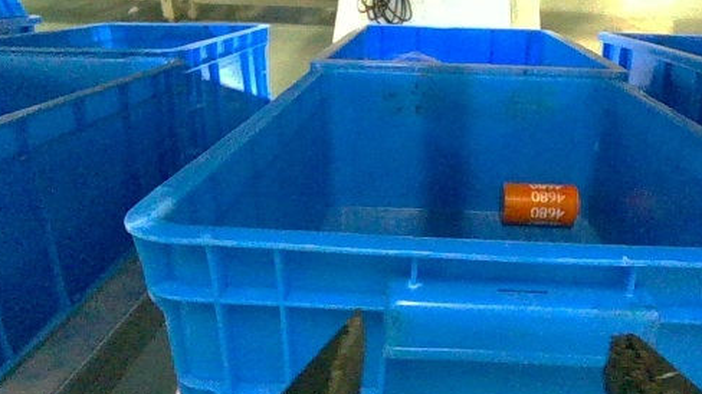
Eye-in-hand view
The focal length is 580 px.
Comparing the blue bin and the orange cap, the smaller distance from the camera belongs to the blue bin.
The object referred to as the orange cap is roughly 0.080 metres long.
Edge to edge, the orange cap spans 0.042 metres.
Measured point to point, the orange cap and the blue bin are 0.400 metres apart.
